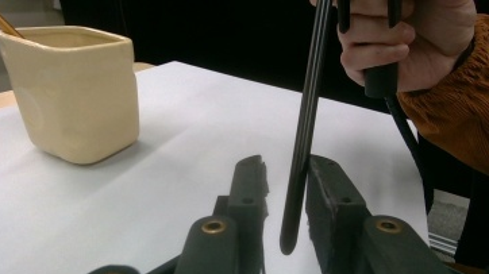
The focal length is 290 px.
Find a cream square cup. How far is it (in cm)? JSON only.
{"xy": [68, 64], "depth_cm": 22.5}
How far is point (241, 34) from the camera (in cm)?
100.2
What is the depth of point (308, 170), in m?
0.11
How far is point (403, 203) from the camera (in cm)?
30.1
